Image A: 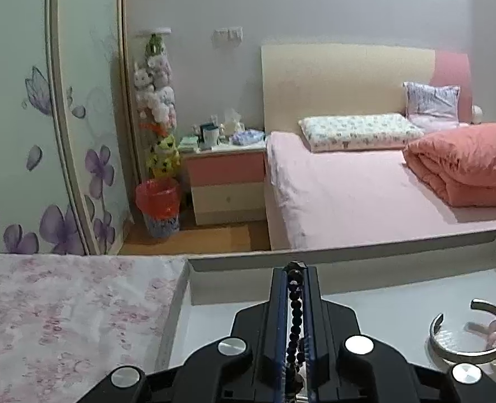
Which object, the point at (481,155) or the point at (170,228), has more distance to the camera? The point at (170,228).
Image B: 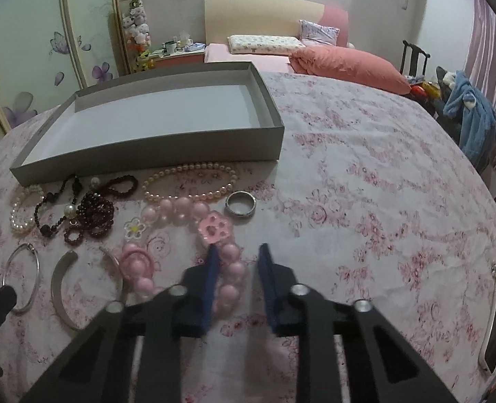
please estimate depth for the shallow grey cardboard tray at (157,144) 0.15 m.
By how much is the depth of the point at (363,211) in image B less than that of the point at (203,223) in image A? 1.94 m.
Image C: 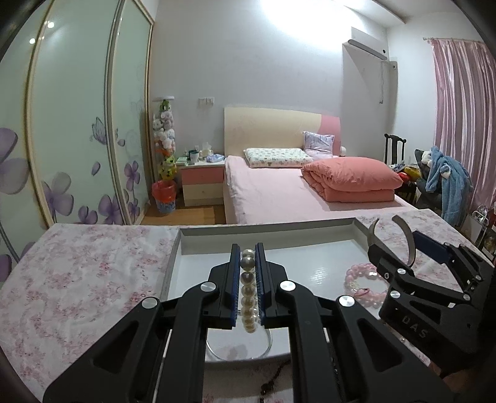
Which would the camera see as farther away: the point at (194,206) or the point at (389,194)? The point at (194,206).
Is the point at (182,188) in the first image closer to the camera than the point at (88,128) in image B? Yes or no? No.
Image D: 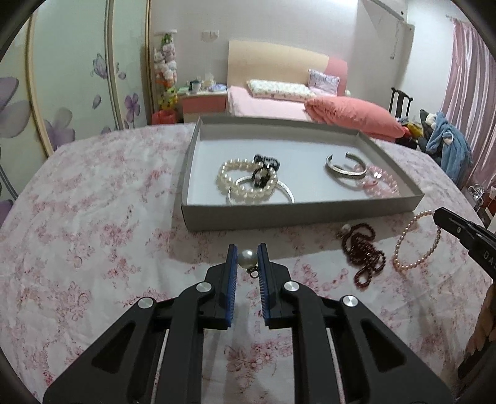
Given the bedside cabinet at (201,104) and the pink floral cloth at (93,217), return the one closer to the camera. The pink floral cloth.
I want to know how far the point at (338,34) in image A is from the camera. 1.97 m.
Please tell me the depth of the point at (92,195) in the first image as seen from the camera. 1.61 m.
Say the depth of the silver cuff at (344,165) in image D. 0.28 m.
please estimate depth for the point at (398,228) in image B 0.14 m.
